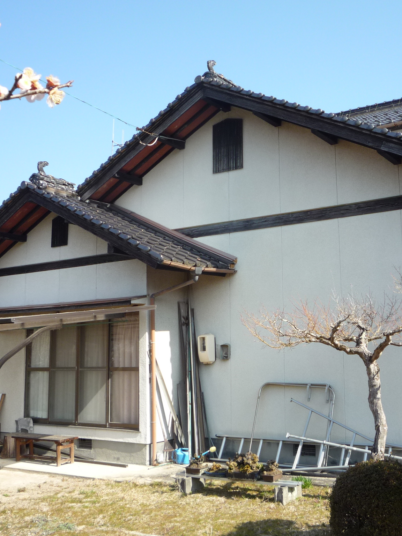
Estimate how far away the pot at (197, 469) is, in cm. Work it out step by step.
Opposite edges: (185, 470), (206, 467)
Real size ≈ 26.6 cm
Apparent size = √((206 - 185)² + (470 - 467)²) = 21 px
Focal length ≈ 620 px
Depth = focal length × real size / apparent size = 620 × 26.6 / 21 = 785.3 cm
